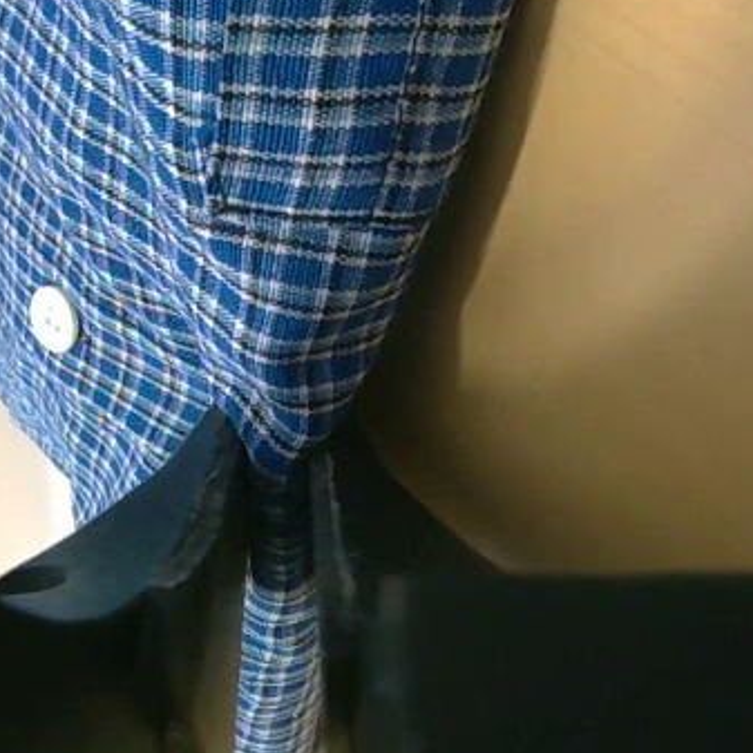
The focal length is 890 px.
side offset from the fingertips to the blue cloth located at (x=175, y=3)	0.009 m left
